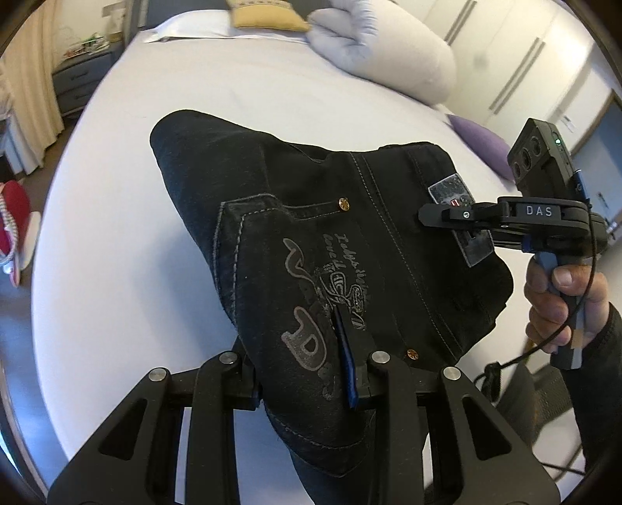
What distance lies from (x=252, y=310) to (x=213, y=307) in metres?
0.148

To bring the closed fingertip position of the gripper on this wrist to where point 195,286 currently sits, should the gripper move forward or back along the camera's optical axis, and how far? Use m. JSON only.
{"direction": "forward", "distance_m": 0.083}

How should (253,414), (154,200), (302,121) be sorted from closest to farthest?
(253,414)
(154,200)
(302,121)

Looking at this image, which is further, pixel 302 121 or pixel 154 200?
pixel 302 121

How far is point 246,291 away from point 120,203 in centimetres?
26.3

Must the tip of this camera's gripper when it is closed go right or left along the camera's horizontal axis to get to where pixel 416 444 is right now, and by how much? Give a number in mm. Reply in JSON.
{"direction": "right", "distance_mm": 27}

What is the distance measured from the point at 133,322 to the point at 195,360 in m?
0.071

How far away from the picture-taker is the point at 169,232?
232 millimetres

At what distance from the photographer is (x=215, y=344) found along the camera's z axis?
19.3 centimetres

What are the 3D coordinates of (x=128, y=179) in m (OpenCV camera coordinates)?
(-0.241, -0.098, 0.247)

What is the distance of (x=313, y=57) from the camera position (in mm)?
784

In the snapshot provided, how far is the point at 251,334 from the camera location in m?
0.080

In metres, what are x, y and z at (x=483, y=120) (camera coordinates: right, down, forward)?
(1.558, -1.163, 1.445)

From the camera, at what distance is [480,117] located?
1452mm

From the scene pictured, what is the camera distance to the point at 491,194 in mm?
575

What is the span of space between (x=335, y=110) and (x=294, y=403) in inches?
22.97

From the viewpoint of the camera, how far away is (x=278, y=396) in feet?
0.237

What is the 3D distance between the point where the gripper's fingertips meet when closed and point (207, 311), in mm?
121

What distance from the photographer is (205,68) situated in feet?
1.594

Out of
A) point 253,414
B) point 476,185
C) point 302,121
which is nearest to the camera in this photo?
point 253,414

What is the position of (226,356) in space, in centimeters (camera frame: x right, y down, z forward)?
(-3.0, 3.9, 7.9)

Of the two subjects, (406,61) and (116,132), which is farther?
(406,61)

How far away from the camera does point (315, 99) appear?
0.507m

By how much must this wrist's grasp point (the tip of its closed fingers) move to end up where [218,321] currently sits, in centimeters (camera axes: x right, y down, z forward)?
(-8.1, 2.9, 7.4)

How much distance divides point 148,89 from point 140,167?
318mm

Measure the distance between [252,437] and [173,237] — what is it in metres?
0.209

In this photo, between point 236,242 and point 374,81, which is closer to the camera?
point 236,242
